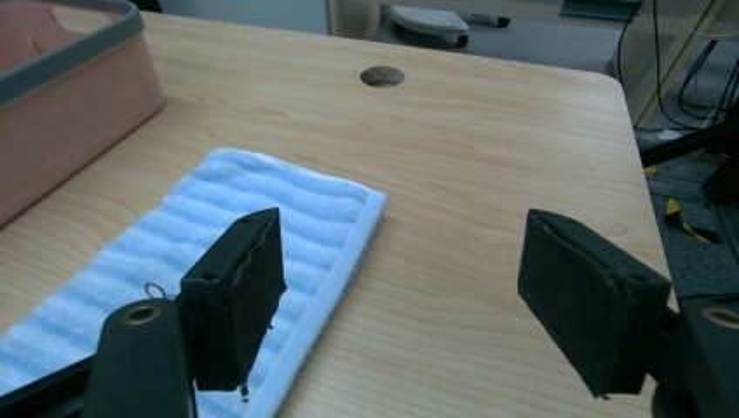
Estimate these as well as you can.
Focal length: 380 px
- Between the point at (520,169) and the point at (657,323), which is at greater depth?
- the point at (520,169)
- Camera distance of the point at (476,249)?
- The camera is 25 cm from the point at (476,249).
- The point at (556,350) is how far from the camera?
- Around 20 cm.
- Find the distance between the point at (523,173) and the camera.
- Around 30 cm.
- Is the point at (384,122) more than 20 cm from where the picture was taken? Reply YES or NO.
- YES.
